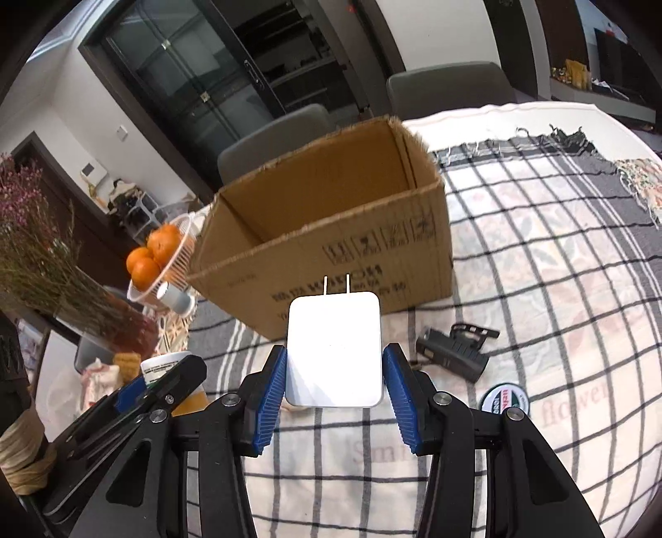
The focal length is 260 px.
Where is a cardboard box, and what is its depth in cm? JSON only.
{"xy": [258, 251], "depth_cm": 17.7}
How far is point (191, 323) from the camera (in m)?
0.410
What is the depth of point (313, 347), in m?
0.113
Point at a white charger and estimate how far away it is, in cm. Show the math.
Position in the image: (334, 333)
Endpoints: (334, 294), (334, 407)
Span in pixels = 407 − 294 = 113 px
Real span ≈ 5.2 cm
Depth = focal length × real span / span in pixels = 260 × 5.2 / 113 = 12.0 cm
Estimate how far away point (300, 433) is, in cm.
24.2
